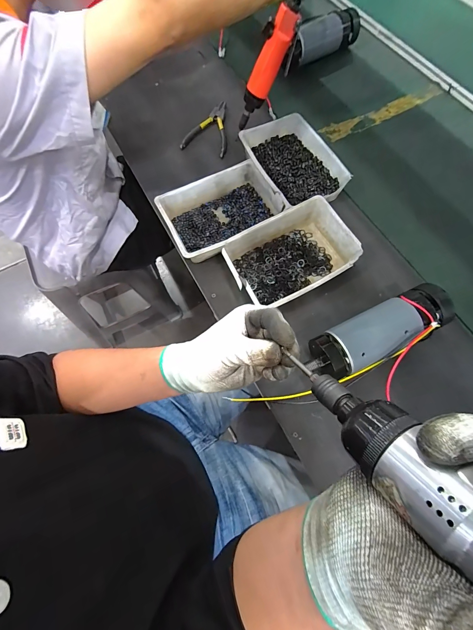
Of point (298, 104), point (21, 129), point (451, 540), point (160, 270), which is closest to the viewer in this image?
point (451, 540)

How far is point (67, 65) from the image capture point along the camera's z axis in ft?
1.113

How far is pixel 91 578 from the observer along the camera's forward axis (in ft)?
0.694

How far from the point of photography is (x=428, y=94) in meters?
0.689

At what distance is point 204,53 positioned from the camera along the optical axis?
2.431 feet

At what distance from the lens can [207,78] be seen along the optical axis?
28.22 inches

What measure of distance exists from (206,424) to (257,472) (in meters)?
0.142

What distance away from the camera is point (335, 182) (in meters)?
0.542

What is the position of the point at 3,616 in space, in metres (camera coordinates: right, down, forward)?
(-0.132, 0.172, 0.160)

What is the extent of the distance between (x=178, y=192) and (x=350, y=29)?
679 mm

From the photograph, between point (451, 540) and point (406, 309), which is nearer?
point (451, 540)

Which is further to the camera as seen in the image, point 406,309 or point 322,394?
point 406,309

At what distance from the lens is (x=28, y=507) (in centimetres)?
20.9

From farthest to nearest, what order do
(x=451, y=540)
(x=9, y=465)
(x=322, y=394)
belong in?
1. (x=9, y=465)
2. (x=322, y=394)
3. (x=451, y=540)

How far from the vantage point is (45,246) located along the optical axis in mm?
679

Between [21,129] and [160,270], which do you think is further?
[160,270]

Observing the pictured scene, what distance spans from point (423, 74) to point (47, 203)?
3.104 feet

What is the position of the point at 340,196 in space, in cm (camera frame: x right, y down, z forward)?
(20.6, -23.5, 55.8)

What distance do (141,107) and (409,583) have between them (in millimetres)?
904

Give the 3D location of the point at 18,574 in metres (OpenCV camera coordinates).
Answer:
(-0.138, 0.165, 0.179)

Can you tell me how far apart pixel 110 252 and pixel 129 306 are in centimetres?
67.7

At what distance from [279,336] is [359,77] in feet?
2.745

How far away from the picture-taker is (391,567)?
0.379ft
